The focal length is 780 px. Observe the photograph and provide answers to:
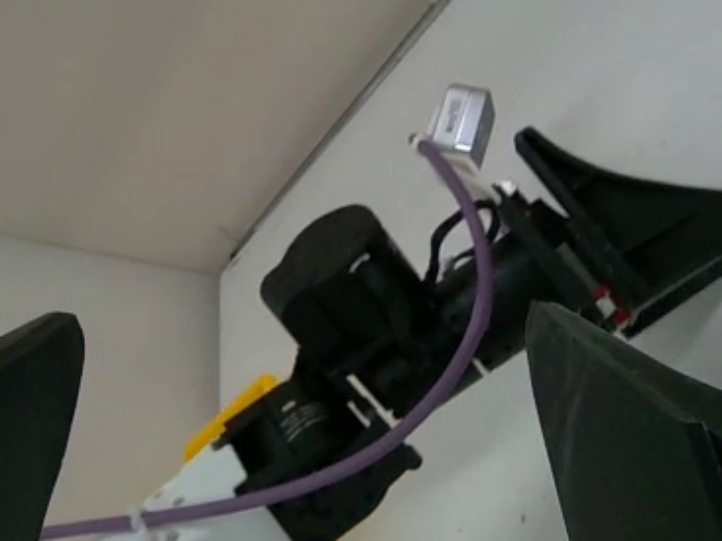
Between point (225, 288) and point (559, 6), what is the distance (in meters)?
0.668

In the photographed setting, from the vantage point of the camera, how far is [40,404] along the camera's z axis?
127 millimetres

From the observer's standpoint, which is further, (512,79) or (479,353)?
(512,79)

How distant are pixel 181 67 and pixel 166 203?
10.21 inches

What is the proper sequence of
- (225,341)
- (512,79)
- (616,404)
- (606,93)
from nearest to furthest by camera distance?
(616,404) → (606,93) → (512,79) → (225,341)

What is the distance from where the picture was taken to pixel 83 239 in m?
1.106

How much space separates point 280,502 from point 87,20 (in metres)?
0.593

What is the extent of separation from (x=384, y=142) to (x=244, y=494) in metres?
0.509

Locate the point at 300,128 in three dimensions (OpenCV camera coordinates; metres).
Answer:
(-0.076, -0.175, 0.953)

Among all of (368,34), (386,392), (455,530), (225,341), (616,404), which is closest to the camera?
(616,404)

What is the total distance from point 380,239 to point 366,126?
51.7cm

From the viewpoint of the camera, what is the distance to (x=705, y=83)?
1.594 ft

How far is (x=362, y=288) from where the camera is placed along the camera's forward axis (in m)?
0.368

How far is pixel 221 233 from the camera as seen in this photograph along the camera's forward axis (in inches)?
44.39

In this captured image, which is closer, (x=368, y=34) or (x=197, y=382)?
(x=368, y=34)

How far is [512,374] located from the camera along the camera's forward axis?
0.587 meters

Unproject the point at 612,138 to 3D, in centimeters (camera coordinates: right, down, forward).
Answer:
(17.6, -9.2, 54.5)

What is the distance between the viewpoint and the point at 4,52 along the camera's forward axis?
800mm

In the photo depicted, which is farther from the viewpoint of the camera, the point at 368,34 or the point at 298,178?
the point at 298,178

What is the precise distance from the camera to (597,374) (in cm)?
11.2

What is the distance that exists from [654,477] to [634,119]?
479 millimetres

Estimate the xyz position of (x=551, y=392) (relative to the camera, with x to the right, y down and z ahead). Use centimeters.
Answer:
(3.3, 2.1, 13.6)

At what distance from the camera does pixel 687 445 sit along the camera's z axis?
85 millimetres
